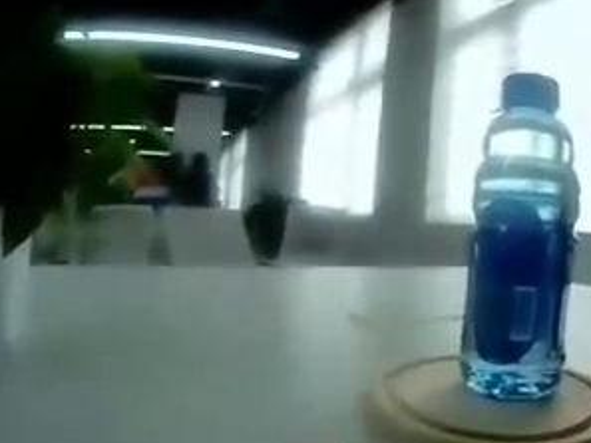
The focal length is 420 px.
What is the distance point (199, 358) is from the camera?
37.2cm

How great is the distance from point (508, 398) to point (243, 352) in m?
0.26

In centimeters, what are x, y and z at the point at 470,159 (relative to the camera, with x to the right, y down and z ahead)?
(90.3, -34.6, 208.0)

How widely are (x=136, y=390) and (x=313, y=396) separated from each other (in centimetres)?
13.7

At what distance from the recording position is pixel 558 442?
165 millimetres

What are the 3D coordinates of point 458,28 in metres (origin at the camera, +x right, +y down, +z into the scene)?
(0.889, -1.206, 2.238)

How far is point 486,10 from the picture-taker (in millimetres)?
2021

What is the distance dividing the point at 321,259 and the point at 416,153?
3.032ft

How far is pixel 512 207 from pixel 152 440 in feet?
0.82

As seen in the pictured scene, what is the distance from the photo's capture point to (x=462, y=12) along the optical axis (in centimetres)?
221.4

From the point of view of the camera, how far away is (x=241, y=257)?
1563 mm

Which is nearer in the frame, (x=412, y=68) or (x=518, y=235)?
(x=518, y=235)

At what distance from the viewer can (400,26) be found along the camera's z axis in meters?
2.85

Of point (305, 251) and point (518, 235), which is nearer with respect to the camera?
point (518, 235)

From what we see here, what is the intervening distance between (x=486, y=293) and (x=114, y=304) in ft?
1.81

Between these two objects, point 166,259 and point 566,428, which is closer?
point 566,428

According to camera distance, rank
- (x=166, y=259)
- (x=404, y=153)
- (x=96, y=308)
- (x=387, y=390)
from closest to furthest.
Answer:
(x=387, y=390) → (x=96, y=308) → (x=166, y=259) → (x=404, y=153)

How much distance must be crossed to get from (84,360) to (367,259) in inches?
105.60

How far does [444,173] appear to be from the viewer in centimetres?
226.8

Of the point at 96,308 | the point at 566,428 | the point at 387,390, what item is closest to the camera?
the point at 566,428

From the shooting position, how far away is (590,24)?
138.0 centimetres

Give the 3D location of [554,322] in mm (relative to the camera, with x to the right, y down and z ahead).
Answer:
(154, 59, 213)

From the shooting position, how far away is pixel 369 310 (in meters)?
0.62
